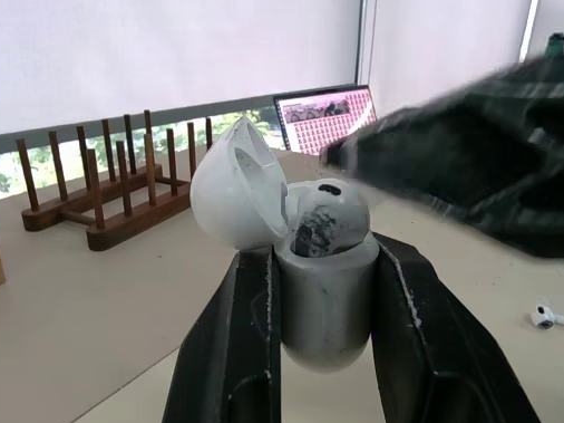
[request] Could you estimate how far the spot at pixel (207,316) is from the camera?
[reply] ~73 mm
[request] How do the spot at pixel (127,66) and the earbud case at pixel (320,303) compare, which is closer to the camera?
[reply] the earbud case at pixel (320,303)
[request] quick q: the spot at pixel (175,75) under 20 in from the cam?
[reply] no
